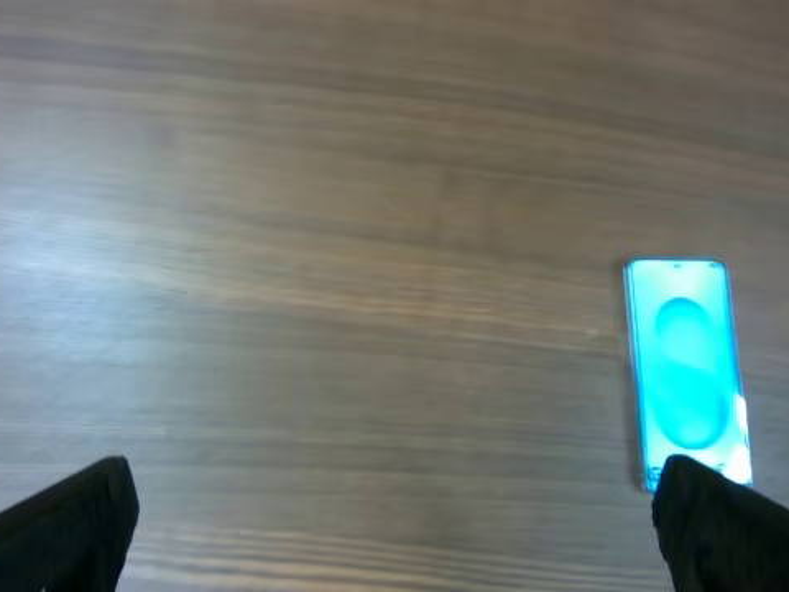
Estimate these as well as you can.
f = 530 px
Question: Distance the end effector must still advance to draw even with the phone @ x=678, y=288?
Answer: Approximately 23.8 cm.

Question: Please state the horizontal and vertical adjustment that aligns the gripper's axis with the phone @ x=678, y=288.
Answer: The gripper should go 18.0 cm to the right and 7.2 cm down.

